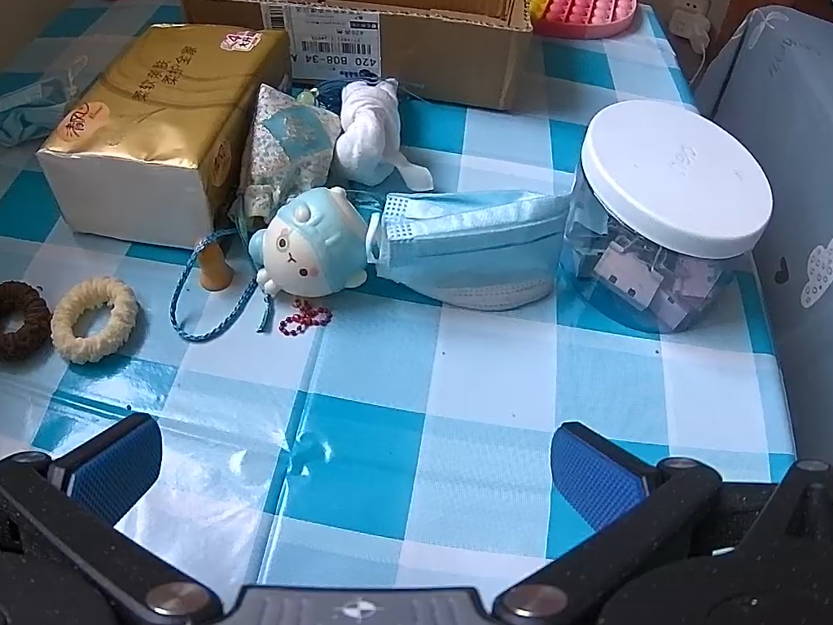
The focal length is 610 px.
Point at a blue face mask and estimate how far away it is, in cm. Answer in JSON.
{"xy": [474, 246], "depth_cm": 25.6}
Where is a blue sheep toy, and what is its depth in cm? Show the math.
Pixel: (311, 246)
Opposite edges: (294, 196), (326, 296)
Apparent span = sqrt((326 - 294)**2 + (296 - 196)**2) = 105 px
Physical span ~ 4.6 cm
Distance = focal length * physical span / apparent span = 610 * 4.6 / 105 = 26.7 cm
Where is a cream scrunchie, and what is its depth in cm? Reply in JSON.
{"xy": [93, 319], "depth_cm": 28.2}
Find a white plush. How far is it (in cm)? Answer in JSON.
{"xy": [372, 128], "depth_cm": 30.7}
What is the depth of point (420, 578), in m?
0.208
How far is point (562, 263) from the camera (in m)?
0.304
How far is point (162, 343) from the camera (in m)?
0.275
